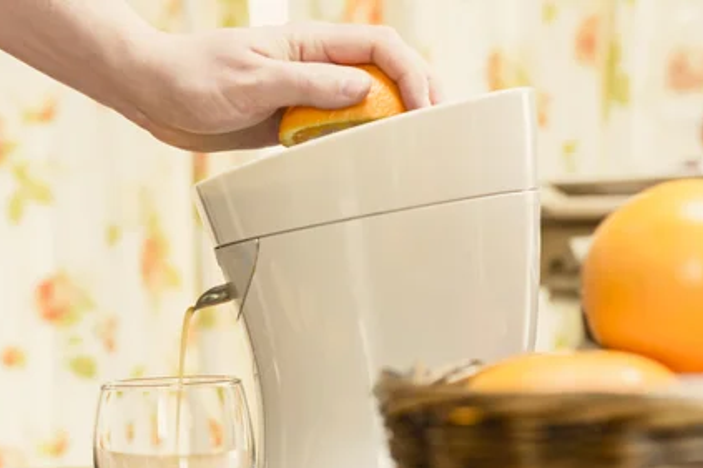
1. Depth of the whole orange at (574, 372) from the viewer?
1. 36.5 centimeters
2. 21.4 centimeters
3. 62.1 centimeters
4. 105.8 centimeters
3. 62.1 centimeters
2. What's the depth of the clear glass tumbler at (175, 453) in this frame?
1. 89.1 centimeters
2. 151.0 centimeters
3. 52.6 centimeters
1. 89.1 centimeters
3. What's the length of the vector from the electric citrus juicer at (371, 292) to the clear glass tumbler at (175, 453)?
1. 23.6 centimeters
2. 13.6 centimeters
2. 13.6 centimeters
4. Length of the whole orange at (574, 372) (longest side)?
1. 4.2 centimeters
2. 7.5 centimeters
2. 7.5 centimeters
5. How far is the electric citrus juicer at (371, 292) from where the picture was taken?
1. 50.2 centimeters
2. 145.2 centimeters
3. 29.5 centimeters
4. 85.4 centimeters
4. 85.4 centimeters
